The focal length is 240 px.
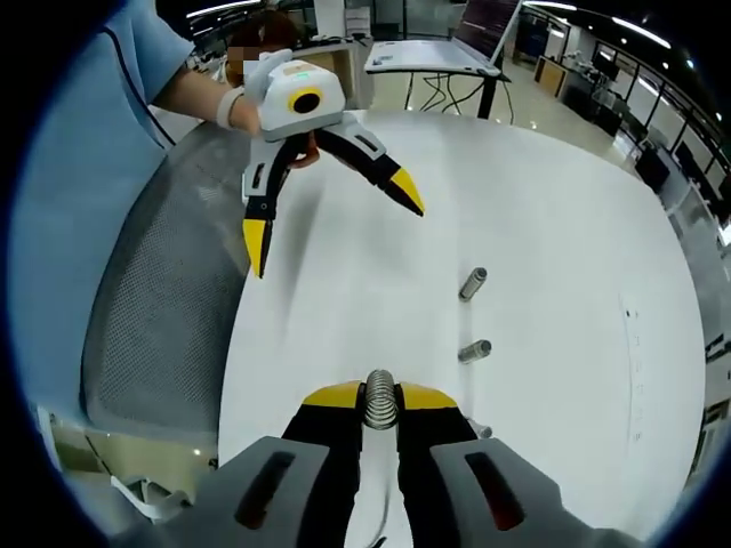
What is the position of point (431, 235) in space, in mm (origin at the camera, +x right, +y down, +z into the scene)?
(70, -54, 298)

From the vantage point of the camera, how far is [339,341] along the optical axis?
0.244 metres

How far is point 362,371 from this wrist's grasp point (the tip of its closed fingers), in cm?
11.0

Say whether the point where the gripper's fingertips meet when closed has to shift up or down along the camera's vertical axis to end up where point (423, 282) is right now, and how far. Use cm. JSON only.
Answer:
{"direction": "up", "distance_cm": 5.7}

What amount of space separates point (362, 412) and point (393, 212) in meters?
0.270

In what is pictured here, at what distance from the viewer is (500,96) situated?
218.6cm

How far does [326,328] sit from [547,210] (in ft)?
1.249

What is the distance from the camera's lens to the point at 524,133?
43.2 cm

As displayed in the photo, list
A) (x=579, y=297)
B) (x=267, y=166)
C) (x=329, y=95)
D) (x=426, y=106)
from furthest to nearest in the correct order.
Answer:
(x=426, y=106) > (x=579, y=297) > (x=267, y=166) > (x=329, y=95)

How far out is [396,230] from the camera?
0.304 m

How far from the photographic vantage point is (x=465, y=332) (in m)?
0.241

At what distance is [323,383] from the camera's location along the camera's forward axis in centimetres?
22.6

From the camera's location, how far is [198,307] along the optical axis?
0.247 metres

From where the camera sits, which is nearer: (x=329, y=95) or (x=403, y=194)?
(x=329, y=95)

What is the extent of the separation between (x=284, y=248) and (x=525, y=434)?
370 mm

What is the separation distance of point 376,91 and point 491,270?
2828 millimetres

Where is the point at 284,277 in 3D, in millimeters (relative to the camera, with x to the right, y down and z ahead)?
(-110, -1, 281)

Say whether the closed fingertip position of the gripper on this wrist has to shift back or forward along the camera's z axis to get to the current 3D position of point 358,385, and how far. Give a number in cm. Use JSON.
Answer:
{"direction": "back", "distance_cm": 1.9}

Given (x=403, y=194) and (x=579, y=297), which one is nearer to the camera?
(x=403, y=194)

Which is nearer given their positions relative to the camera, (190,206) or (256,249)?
(256,249)

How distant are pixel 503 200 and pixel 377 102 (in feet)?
7.941

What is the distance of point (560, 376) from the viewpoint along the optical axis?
0.681ft

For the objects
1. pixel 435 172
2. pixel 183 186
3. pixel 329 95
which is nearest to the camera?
pixel 329 95

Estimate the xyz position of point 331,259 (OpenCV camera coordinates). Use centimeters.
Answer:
(-5.3, -2.3, 28.9)

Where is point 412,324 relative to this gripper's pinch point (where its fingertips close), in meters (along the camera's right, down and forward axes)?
(0.035, -0.013, 0.124)

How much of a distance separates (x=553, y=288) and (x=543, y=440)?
193 millimetres

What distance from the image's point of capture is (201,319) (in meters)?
0.250
